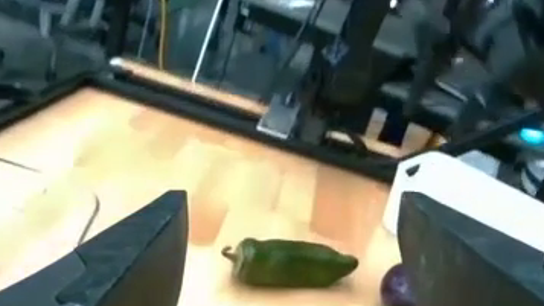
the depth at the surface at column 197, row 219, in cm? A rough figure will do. Around 54cm.
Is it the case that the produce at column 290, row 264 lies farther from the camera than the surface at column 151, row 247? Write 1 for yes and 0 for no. 1
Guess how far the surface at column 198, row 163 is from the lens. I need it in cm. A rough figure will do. About 65cm.
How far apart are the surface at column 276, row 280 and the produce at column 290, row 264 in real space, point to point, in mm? I get 20mm.
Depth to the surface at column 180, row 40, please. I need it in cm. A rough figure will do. Maybe 320cm.
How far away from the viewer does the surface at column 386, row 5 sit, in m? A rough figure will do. Somewhere near 0.65m.
